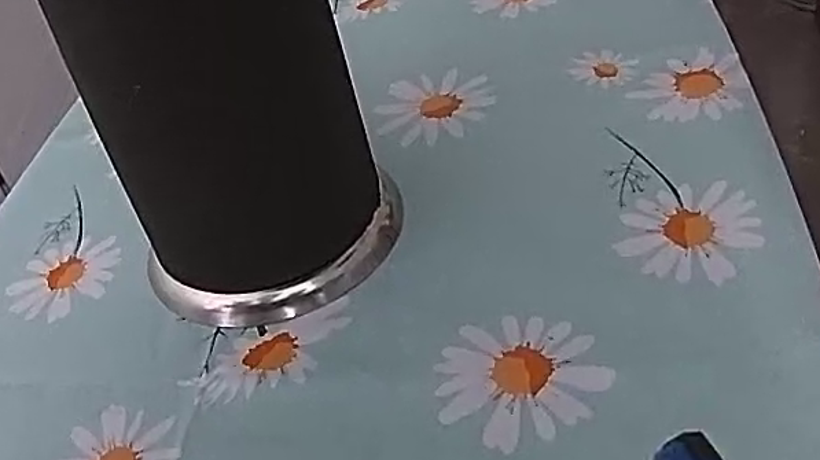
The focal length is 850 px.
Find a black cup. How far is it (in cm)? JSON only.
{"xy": [202, 48], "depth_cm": 28.3}
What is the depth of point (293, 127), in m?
0.31
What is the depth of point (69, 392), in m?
0.34
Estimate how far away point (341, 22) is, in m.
0.55
